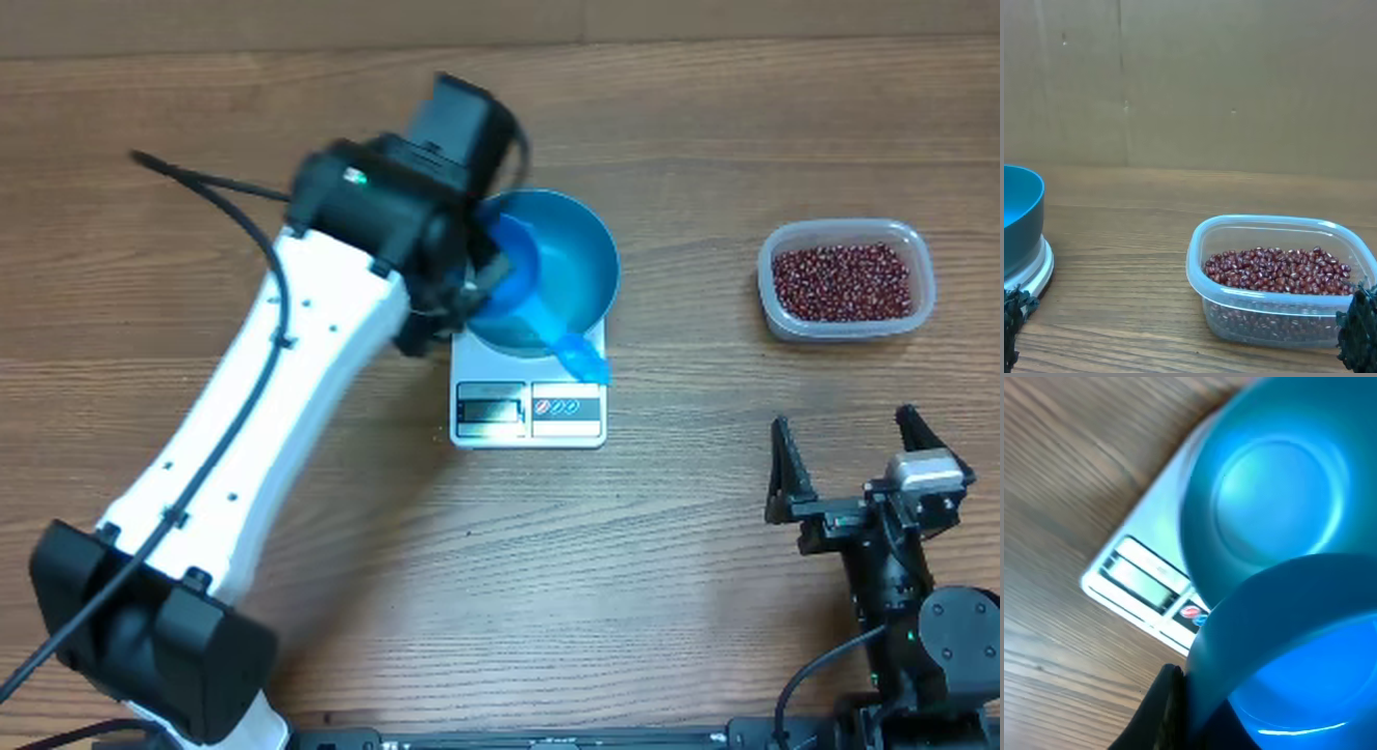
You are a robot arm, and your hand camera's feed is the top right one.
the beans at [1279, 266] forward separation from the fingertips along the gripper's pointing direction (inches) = 7
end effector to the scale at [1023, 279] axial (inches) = 7
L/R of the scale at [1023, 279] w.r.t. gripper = left
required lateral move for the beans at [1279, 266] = right
